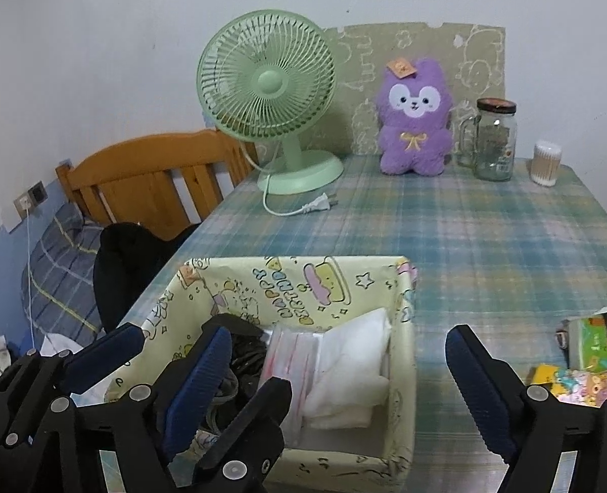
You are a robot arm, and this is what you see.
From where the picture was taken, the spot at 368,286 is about 23.5 cm away.
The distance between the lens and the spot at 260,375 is 23.7 cm.
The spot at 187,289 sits 26.5 cm from the camera.
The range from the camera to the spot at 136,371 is 19.4 cm.
